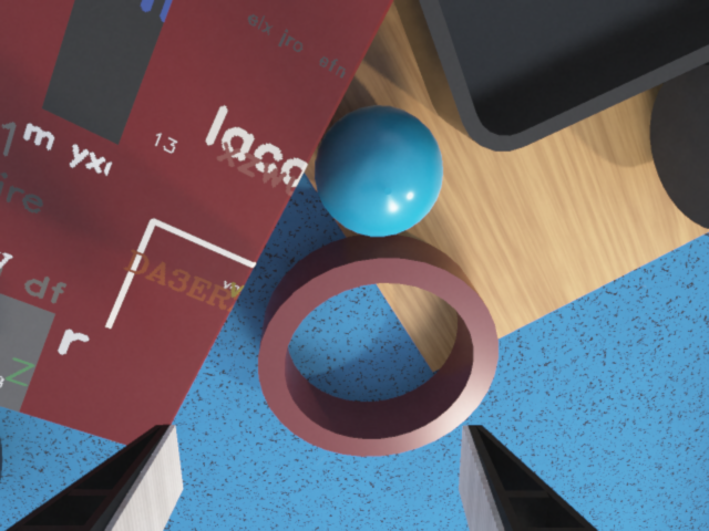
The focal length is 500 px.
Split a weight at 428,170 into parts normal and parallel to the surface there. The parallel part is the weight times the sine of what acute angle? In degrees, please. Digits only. 41
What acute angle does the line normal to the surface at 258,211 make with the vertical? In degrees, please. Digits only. 0
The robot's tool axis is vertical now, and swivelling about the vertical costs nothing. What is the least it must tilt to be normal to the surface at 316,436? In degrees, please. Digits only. 0
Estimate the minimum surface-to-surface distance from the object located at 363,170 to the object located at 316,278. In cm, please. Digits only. 1
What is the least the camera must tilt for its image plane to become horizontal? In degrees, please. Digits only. 26
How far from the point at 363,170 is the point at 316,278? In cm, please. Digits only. 5
